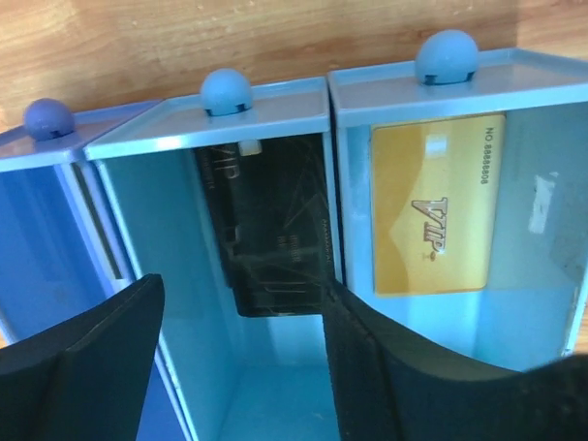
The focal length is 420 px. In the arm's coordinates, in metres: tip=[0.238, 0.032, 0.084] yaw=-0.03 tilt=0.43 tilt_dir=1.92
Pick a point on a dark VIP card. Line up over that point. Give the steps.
Dark VIP card: at (265, 189)
Where the gripper would land: (260, 224)
Error right in the picture: about 0.002 m
Error up in the picture: about 0.018 m
Picture right, in the arm's axes = (cos(yaw), sin(yaw)) = (cos(-0.03), sin(-0.03)) = (1.000, -0.030)
Picture up, in the arm's axes = (-sin(yaw), cos(yaw)) = (0.030, 1.000)
Move = error right * picture right + error up * picture up = 0.002 * (1.000, -0.030) + 0.018 * (0.030, 1.000) = (0.003, 0.018) m
Goal = tip + move = (0.238, 0.032) + (0.003, 0.018) = (0.241, 0.050) m
Length of the move = sqrt(0.003^2 + 0.018^2) = 0.018 m
Lined up already (within 0.02 m)? 0.018 < 0.02, so yes
